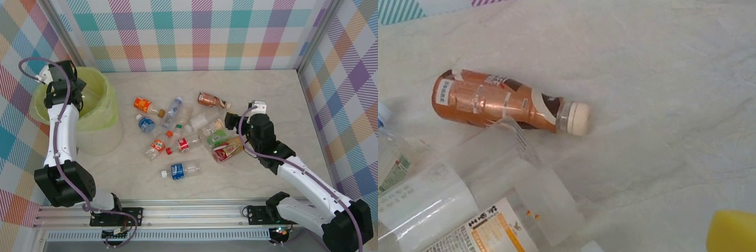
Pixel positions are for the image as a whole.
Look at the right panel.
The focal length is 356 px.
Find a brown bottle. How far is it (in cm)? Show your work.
Pixel: (501, 105)
Edge pixels: (432, 90), (589, 119)
Apparent size = √((589 − 432)² + (119 − 90)²) = 160 px
Actual size ≈ 16.5 cm
Depth = focal length × actual size ÷ apparent size = 356 × 16.5 ÷ 160 = 36.7 cm
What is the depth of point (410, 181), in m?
0.314
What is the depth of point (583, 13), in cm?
48.6
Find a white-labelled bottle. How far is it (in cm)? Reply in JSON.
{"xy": [473, 245], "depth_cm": 25.8}
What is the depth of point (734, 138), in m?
0.316
